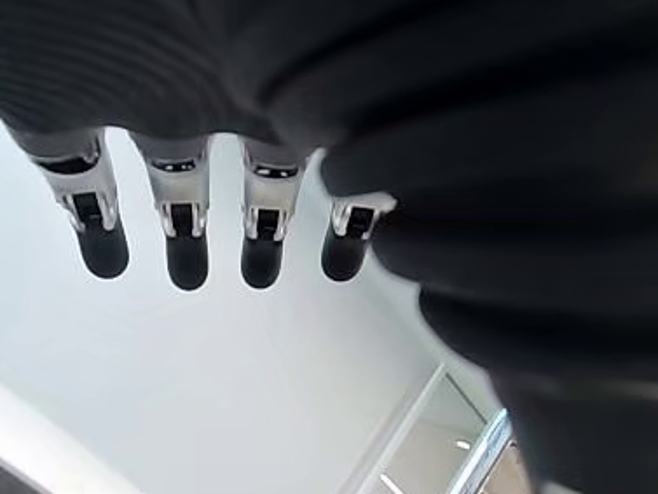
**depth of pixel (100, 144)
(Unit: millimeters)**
108

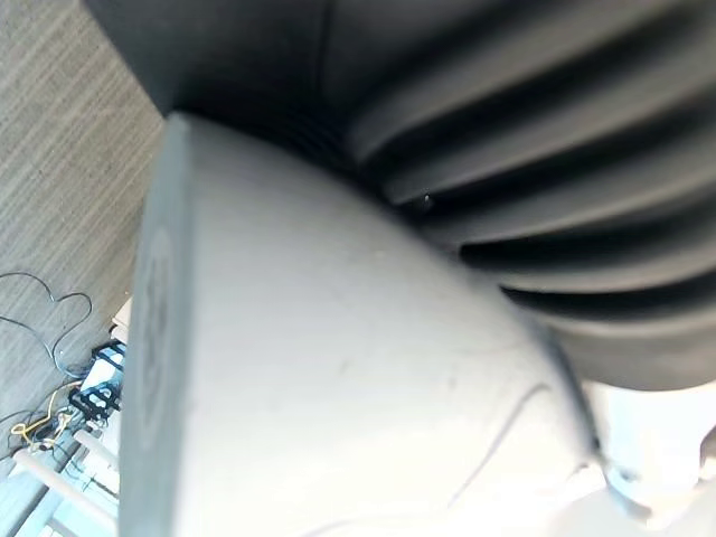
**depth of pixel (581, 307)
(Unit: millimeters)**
67

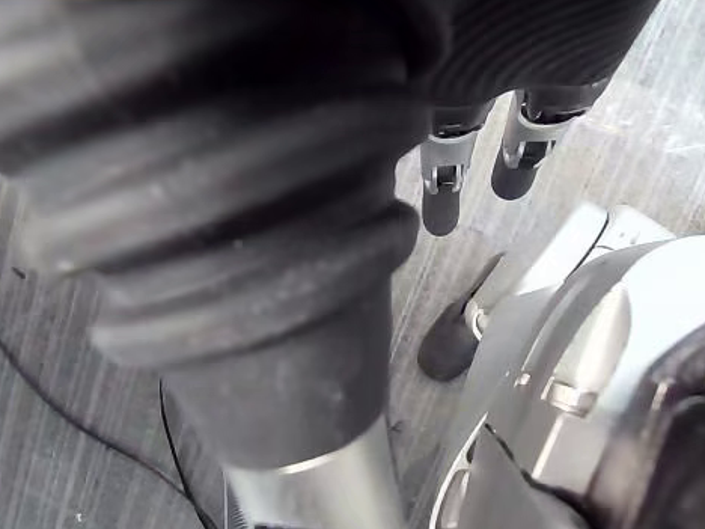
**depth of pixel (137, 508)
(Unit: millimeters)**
723

